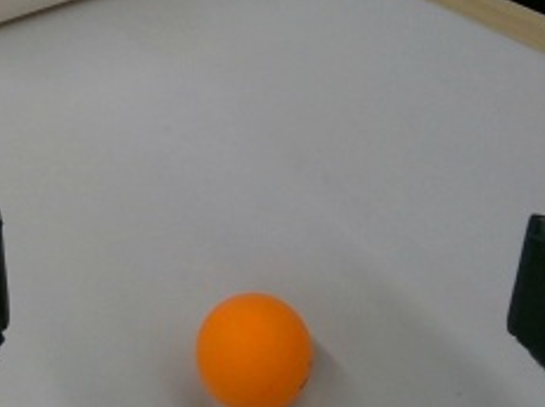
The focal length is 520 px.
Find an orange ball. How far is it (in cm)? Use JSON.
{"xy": [252, 344], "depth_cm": 16.1}
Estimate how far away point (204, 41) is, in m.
0.350
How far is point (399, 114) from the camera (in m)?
0.289
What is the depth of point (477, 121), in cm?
28.3
